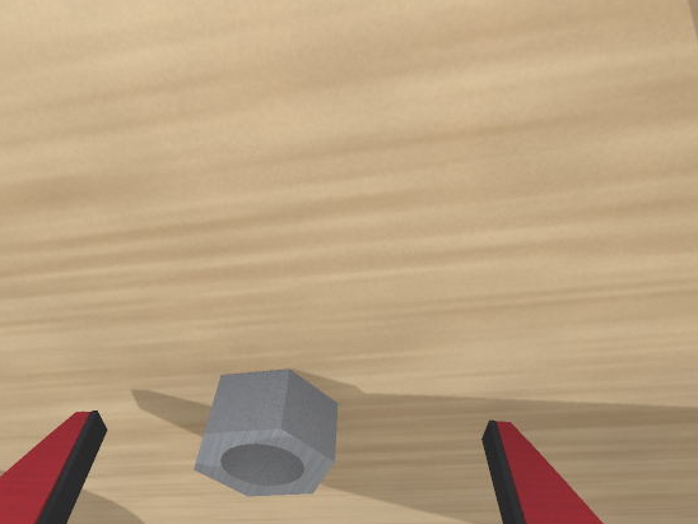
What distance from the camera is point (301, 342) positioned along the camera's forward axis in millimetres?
110

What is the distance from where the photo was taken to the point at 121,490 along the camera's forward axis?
16.3 cm

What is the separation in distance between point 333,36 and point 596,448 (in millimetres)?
132

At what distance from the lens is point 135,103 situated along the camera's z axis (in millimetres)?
75

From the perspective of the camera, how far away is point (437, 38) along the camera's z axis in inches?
2.69

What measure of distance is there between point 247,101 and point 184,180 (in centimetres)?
2.0

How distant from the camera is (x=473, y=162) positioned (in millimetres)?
80

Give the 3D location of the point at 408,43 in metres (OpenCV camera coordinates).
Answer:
(0.009, -0.031, 0.069)

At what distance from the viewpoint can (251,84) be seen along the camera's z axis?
73mm

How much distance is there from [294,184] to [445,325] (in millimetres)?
47

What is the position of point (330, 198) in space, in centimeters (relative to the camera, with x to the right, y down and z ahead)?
(-0.3, -1.2, 8.5)

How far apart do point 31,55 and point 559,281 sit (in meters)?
0.101

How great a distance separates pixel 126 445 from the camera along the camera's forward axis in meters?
0.143

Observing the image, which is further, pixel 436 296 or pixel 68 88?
pixel 436 296

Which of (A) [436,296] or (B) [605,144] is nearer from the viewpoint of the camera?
(B) [605,144]

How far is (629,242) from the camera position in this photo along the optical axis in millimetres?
90
